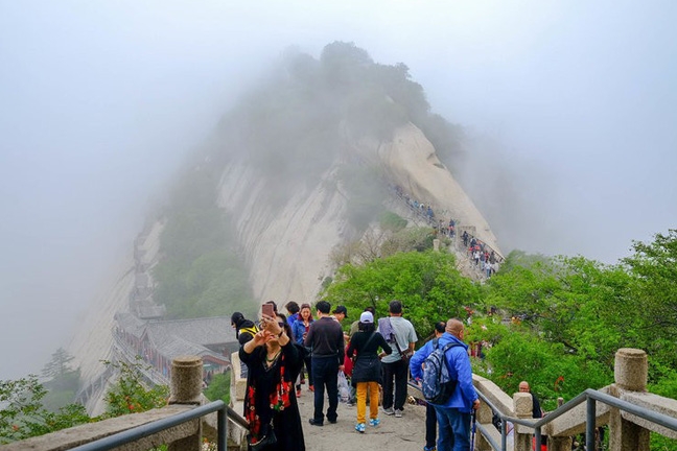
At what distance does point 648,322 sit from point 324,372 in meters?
9.96

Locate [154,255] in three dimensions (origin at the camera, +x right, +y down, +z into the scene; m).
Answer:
(-21.04, 3.40, 68.11)

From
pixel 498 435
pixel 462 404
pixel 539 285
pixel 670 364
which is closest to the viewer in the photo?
pixel 462 404

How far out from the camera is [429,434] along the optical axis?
7035 millimetres

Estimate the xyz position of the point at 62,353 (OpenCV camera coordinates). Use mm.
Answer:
(-26766, 12400, 57781)

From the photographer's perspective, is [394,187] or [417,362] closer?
[417,362]

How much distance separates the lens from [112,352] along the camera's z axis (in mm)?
54802

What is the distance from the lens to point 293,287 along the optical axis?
155 feet

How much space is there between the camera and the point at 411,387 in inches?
401

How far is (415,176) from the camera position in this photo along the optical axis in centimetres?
4883

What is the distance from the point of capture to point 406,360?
8.36m

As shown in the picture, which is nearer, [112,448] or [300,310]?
[112,448]

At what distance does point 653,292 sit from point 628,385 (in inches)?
431

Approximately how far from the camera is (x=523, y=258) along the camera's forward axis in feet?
121

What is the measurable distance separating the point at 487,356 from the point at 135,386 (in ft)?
26.7

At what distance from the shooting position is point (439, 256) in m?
22.7

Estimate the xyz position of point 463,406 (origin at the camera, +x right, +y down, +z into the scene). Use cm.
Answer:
(119, 172, 568)

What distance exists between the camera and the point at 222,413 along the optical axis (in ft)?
14.5

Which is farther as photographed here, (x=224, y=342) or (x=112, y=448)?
(x=224, y=342)

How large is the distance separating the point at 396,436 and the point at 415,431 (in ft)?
1.30

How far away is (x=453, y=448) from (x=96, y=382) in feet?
168

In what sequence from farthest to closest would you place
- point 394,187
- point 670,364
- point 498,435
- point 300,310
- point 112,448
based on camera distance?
point 394,187 > point 670,364 > point 300,310 > point 498,435 > point 112,448

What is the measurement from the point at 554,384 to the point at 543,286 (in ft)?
18.3
